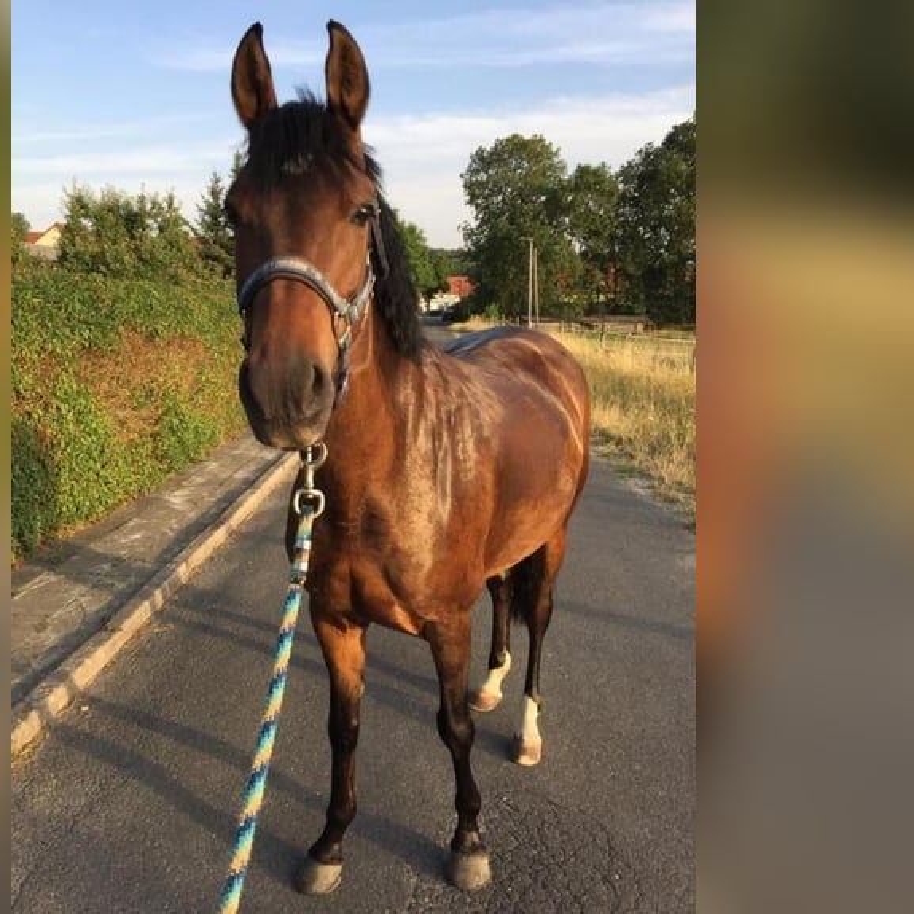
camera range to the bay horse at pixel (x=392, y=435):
1.79 metres.
